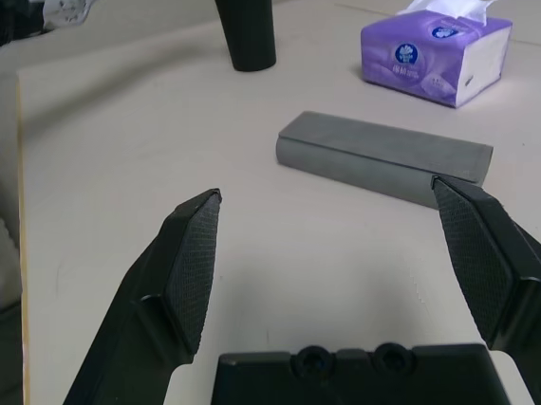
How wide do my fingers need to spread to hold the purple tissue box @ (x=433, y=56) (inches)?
3.3 in
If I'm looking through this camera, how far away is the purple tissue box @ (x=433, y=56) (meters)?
0.350 m
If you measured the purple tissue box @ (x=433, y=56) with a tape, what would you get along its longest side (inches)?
5.7 in
